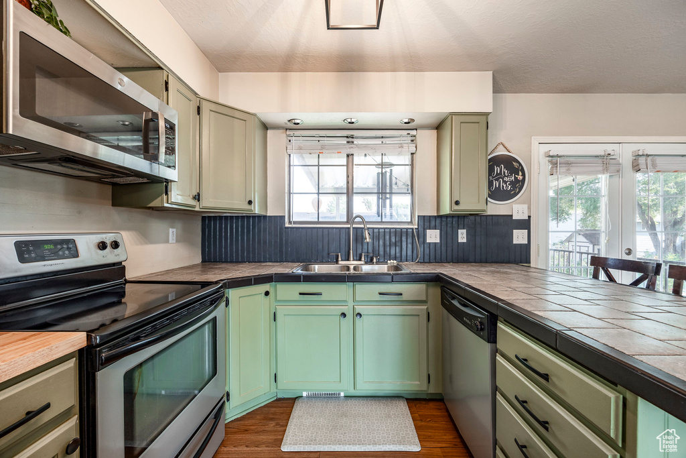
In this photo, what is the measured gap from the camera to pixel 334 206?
265 centimetres

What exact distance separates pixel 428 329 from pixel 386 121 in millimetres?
1627

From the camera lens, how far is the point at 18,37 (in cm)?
80

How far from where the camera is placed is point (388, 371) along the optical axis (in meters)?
1.96

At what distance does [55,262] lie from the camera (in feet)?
3.77

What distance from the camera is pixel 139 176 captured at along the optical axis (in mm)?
1409

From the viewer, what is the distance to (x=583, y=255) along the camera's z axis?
101 inches

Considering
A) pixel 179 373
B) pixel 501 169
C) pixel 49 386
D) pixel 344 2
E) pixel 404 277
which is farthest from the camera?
pixel 501 169

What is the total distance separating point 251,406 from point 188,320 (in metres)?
0.99

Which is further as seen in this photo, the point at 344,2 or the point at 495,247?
the point at 495,247

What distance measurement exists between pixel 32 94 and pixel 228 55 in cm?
145

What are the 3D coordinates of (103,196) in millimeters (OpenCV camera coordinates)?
(-1268, -170, 1551)

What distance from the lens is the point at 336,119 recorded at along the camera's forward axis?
235 centimetres

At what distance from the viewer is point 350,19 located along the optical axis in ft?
5.49

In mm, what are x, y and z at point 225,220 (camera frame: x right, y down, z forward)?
(-1028, -70, 2562)

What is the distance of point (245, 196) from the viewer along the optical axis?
2.21 meters

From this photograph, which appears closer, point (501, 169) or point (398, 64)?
point (398, 64)

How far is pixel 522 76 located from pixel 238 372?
2955mm

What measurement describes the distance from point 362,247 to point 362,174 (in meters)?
0.65

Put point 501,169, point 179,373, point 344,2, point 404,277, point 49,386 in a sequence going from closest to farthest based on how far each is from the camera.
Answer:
1. point 49,386
2. point 179,373
3. point 344,2
4. point 404,277
5. point 501,169

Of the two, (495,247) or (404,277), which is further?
(495,247)

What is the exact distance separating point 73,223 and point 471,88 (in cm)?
262

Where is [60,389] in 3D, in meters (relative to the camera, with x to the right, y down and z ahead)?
(-0.70, 0.40, 0.73)
